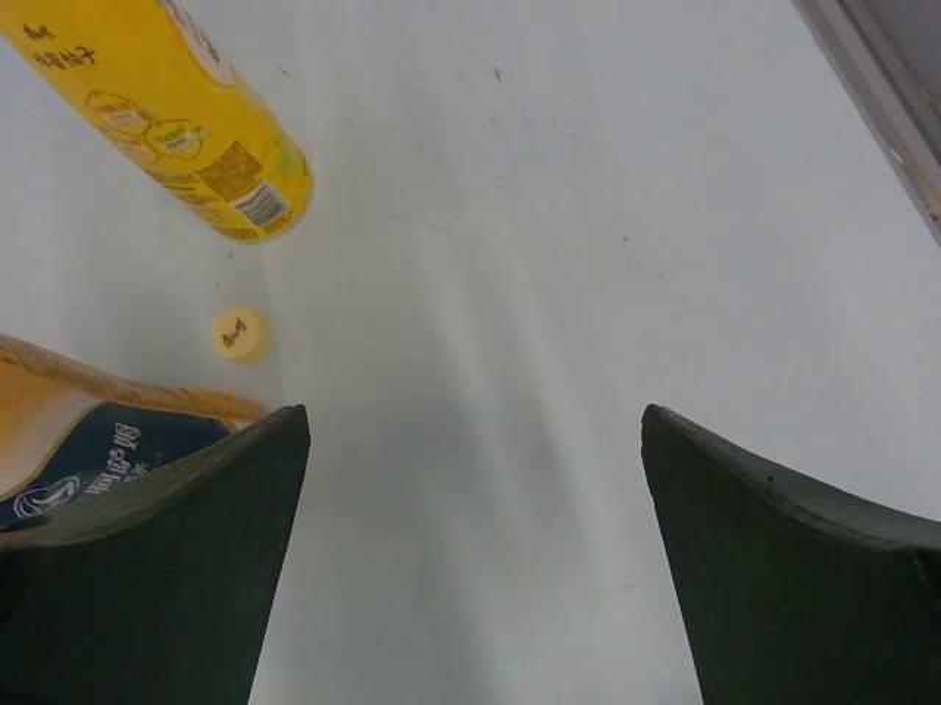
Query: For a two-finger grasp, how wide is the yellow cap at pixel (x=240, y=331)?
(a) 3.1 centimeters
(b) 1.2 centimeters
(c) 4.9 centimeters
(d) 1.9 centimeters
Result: (a) 3.1 centimeters
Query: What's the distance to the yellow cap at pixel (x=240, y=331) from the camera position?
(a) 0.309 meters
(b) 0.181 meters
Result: (a) 0.309 meters
